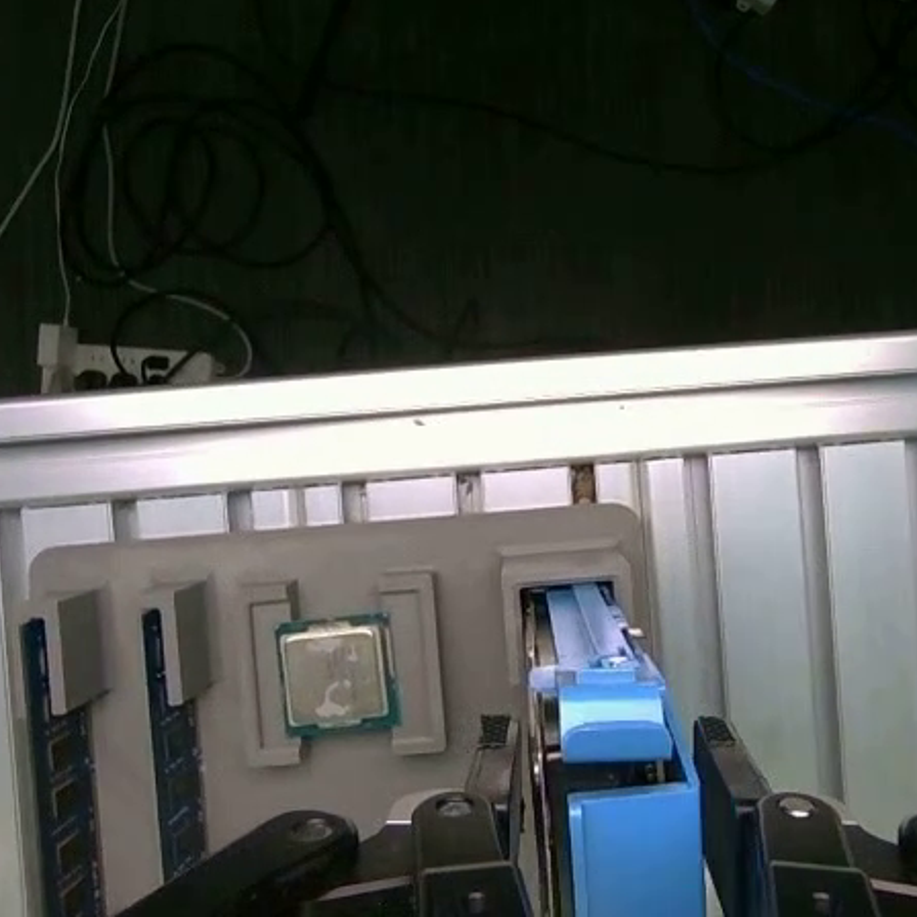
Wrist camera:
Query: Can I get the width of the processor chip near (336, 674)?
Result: Approximately 3.6cm.
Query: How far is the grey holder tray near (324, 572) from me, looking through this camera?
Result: Maybe 27.2cm.
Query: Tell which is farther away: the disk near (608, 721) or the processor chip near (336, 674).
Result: I think the processor chip.
